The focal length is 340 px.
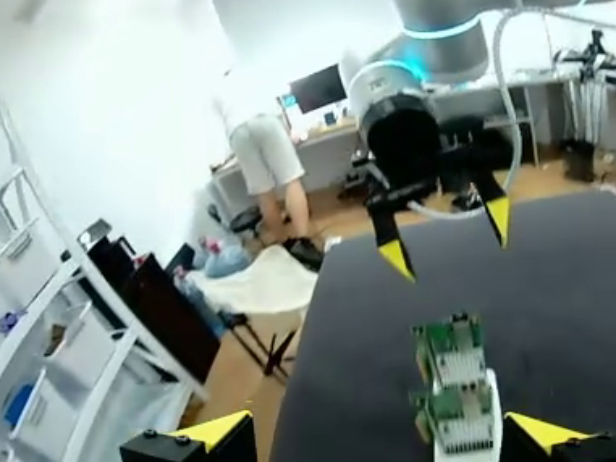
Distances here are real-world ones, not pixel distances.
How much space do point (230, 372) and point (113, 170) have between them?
158.8 cm

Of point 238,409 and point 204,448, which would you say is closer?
point 204,448

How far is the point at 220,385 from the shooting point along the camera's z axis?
1.668 m

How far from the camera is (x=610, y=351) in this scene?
0.915ft

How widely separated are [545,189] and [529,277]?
1.978 metres

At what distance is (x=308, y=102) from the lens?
8.916 ft

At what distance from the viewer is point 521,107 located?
7.060ft

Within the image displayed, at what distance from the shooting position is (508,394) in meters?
0.314

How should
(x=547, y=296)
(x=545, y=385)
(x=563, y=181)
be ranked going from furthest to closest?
(x=563, y=181) → (x=547, y=296) → (x=545, y=385)

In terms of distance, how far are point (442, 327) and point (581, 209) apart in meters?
0.511

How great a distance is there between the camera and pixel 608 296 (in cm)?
34.3

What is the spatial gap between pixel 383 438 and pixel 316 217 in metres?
2.723

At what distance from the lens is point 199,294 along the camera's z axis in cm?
195.1

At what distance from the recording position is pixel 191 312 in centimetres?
182.1

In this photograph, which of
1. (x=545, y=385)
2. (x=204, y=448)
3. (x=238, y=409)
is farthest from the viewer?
(x=238, y=409)

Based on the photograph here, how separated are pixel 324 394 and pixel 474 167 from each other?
360 mm

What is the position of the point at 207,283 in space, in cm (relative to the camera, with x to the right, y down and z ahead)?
(-38.3, 18.4, 124.1)

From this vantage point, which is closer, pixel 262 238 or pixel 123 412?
pixel 123 412

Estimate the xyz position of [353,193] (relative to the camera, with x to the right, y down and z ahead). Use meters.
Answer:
(0.410, -0.356, 3.137)

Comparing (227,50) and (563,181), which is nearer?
(563,181)

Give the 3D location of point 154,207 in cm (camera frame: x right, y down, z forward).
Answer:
(-116.1, -21.5, 238.6)

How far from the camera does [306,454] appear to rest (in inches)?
14.46

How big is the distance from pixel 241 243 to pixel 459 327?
9.748ft
